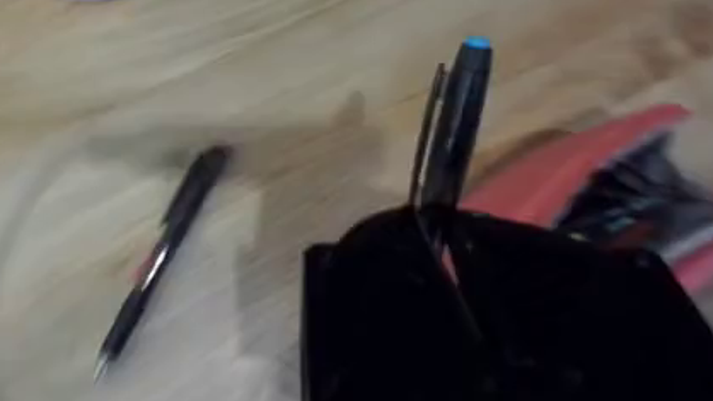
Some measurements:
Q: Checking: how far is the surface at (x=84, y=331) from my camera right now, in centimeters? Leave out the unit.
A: 33.5
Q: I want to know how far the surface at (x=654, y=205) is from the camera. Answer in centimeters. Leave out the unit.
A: 36.8
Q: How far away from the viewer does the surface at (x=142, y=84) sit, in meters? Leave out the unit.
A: 0.349
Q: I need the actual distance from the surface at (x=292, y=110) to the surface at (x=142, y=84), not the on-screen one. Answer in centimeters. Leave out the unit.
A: 8.9
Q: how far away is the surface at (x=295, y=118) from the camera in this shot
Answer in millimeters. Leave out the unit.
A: 368
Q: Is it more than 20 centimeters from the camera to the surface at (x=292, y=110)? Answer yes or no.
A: yes
